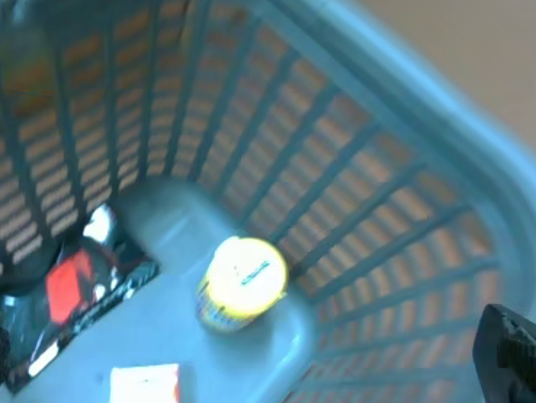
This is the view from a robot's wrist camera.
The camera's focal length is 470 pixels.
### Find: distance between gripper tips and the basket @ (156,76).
27.6 centimeters

